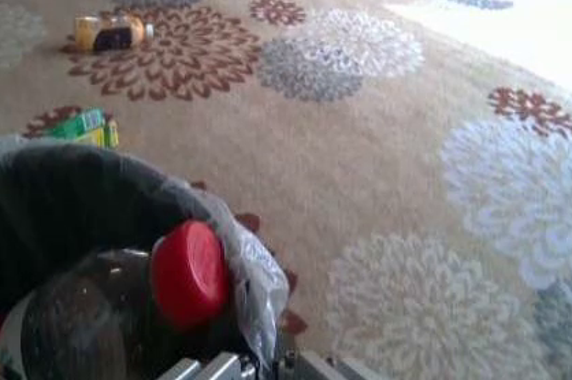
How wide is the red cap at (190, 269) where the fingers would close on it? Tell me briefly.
The real width of the red cap at (190, 269) is roughly 3 cm.
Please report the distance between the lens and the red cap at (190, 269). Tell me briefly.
In camera coordinates, the red cap at (190, 269) has a depth of 17 cm.
